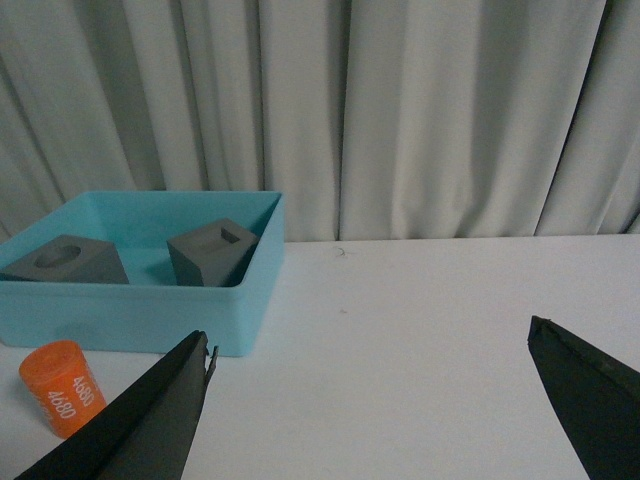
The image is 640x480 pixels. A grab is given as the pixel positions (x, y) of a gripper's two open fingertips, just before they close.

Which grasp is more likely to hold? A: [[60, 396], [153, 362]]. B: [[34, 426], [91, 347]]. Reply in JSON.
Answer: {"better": "B", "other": "finger_hits_object"}

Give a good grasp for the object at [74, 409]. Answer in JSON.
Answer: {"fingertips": [[18, 406], [101, 362]]}

